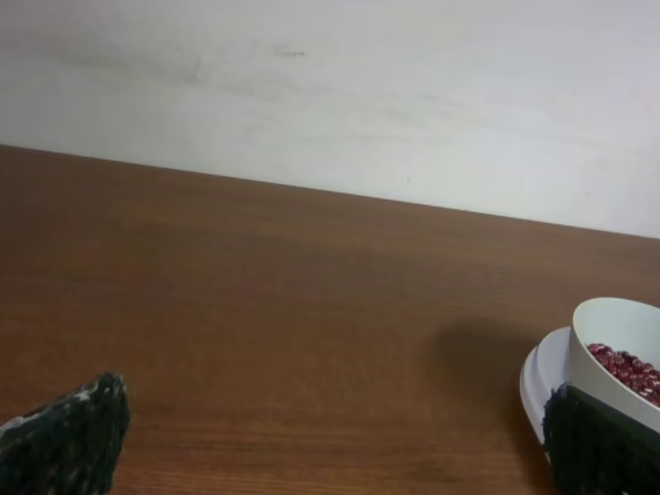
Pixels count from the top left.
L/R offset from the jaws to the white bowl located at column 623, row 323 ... 0.21 m to the right
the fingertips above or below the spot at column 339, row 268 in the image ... below
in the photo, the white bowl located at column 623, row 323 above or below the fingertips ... above
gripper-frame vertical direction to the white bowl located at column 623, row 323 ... down
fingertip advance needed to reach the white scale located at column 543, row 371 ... 0.17 m
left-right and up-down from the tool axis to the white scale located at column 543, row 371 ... 0.14 m to the right, 0.14 m down
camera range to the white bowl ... 0.34 m
